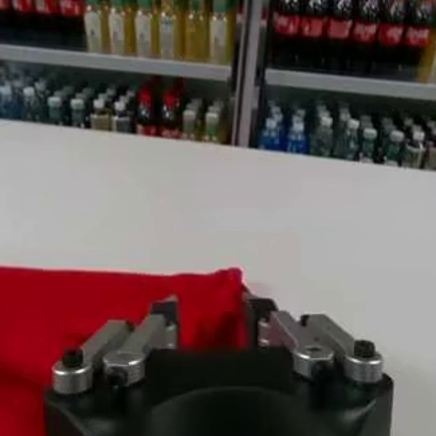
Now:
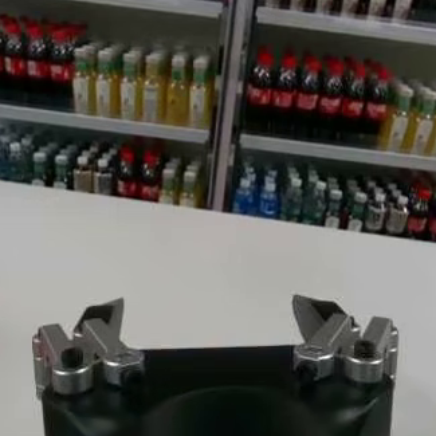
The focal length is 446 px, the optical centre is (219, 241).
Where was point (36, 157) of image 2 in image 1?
[51, 102]
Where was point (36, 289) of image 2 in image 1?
[35, 235]
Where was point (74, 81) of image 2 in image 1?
[85, 16]
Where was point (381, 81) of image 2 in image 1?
[424, 2]
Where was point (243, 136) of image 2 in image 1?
[269, 71]
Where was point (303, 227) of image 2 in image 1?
[340, 163]
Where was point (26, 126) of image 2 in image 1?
[40, 70]
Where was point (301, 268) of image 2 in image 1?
[335, 210]
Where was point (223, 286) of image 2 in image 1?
[245, 230]
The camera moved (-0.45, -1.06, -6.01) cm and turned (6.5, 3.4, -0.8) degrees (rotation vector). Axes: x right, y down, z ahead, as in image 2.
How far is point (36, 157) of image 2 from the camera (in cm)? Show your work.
Match in image 1: (51, 102)
Lens distortion: small
Corrected for the turn = (51, 102) rotated by (-6.5, -3.4, 0.8) degrees = (27, 151)
Parallax in x = 27 - 36 = -9 px, too small to triangulate
Depth by eye ~ 147.1 cm
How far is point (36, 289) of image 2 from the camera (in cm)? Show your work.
Match in image 1: (35, 235)
Lens distortion: small
Corrected for the turn = (35, 235) rotated by (-6.5, -3.4, 0.8) degrees = (2, 283)
Parallax in x = 2 - 36 = -34 px
Pixels from centre = 2 - 219 = -217 px
Depth = (focal length * move right - pixels from centre * move ahead) / parallax = (446 * (-0.45) - (-217) * (-6.01)) / (-34) = (-200.7 - 1304.17) / (-34) = -1504.87 / (-34) = 44.3 cm
